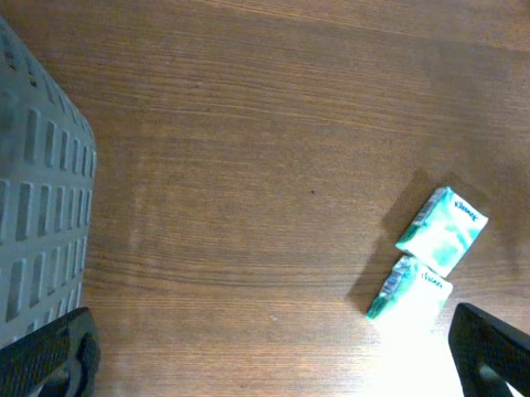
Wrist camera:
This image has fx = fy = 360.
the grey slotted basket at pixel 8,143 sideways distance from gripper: 11.1 cm to the left.
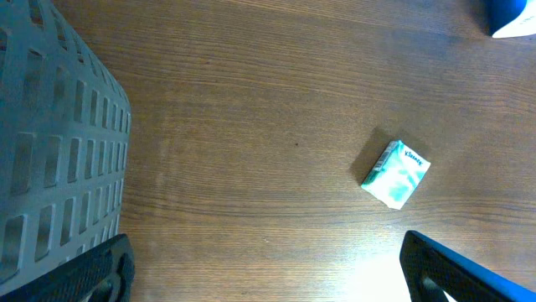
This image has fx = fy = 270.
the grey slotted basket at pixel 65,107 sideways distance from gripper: 11.2 cm to the left.
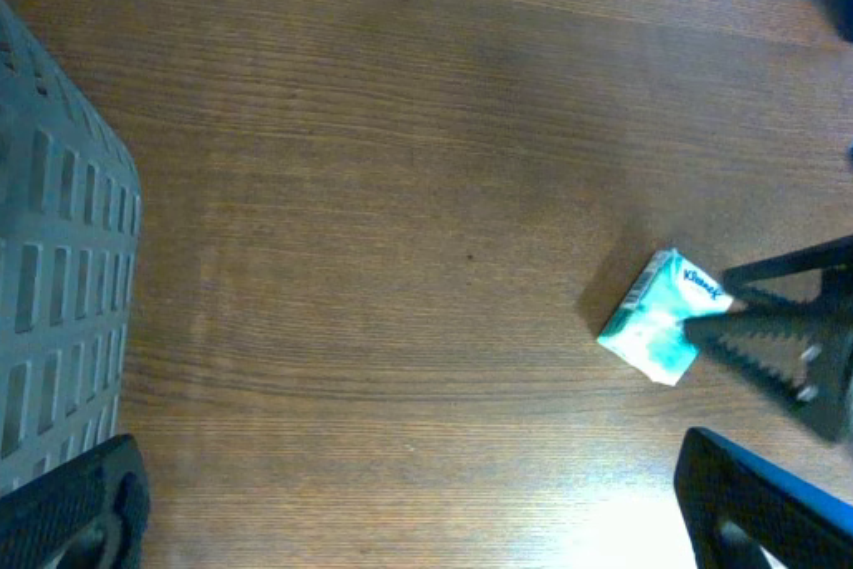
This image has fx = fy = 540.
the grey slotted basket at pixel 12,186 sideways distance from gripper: 11.2 cm to the left.
